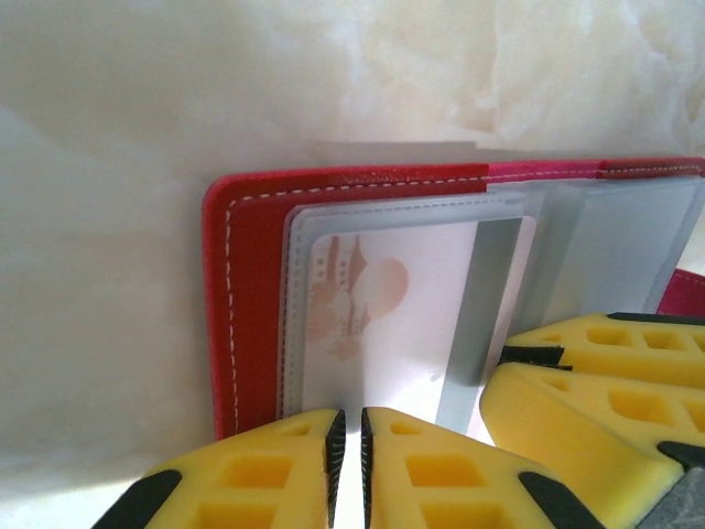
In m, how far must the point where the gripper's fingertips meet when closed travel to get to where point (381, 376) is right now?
0.01

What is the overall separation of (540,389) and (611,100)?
74 mm

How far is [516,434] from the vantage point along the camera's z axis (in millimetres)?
96

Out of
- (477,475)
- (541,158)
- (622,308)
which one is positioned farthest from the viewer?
(622,308)

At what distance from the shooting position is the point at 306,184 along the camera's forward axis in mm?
71

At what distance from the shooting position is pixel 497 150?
0.09m

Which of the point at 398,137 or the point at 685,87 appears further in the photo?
the point at 685,87

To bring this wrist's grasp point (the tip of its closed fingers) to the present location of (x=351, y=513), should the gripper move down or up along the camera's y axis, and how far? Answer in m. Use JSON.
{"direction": "down", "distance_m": 0.030}

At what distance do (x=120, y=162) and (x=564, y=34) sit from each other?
0.294 ft

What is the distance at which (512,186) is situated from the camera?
9.8 cm

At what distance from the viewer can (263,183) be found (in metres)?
0.07

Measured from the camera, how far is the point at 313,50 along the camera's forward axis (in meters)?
0.07

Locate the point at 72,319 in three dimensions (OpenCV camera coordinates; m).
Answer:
(-0.042, 0.008, 0.065)

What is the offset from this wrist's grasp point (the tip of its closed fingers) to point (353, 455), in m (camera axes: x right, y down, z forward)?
(0.001, 0.010, 0.008)

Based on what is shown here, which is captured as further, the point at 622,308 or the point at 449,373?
the point at 622,308

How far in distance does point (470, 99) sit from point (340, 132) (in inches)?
1.16

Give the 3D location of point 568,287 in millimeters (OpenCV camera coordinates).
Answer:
(62, 5, 120)

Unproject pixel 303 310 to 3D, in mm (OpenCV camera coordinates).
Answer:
(-7, 8, 78)

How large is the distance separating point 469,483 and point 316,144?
6.0 cm

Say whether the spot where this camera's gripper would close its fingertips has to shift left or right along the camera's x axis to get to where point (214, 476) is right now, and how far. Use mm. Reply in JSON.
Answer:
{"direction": "left", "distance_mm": 20}

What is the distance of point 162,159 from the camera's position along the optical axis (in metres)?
0.06

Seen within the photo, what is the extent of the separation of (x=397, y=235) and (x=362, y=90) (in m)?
0.03

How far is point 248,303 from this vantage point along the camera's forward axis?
7.3 centimetres

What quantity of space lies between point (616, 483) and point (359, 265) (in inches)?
2.32

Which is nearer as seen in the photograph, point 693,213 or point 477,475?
point 477,475

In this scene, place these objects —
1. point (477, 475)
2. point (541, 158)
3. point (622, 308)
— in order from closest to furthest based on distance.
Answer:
1. point (477, 475)
2. point (541, 158)
3. point (622, 308)

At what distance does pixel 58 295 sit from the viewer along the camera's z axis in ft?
0.21
